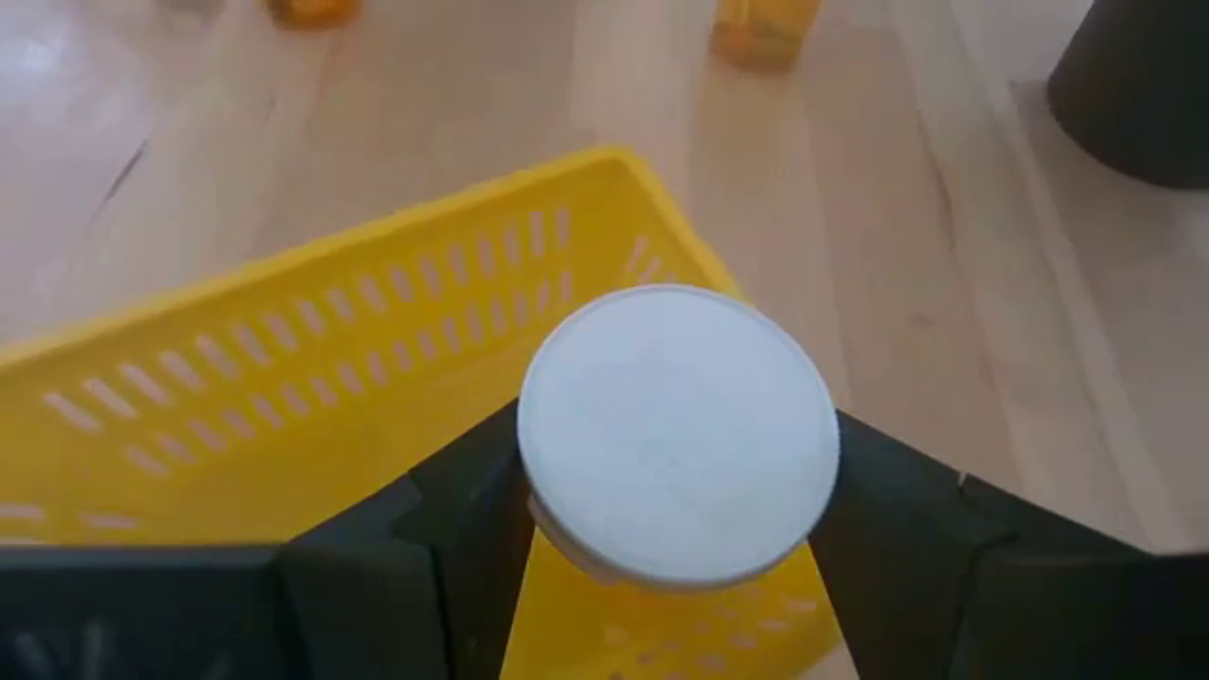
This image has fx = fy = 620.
### With the white cap near <677, 427> as the goal, is the required motion of the basket near <229, 408> to the left or to the right in the image?
(a) left
(b) right
b

### To put the basket near <229, 408> where the bottle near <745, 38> is, should it go right or left in the photo?
(a) left
(b) right
b

### If the gripper fingers can only open to 30 millimeters, is the white cap near <677, 427> too wide to fit between them?
(a) Yes
(b) No
a

